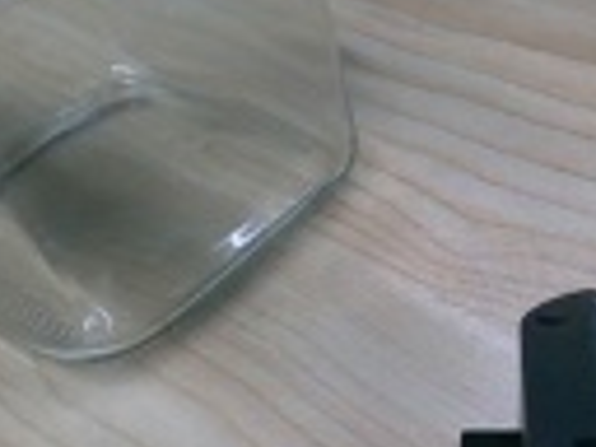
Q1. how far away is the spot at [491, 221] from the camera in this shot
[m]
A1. 0.186 meters

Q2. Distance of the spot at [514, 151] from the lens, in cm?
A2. 20.0 centimeters

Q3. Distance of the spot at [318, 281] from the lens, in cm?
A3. 18.4 centimeters

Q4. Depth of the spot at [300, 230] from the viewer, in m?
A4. 0.195 meters

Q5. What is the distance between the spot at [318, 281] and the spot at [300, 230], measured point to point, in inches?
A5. 0.6 inches

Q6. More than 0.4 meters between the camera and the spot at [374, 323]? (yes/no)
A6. no

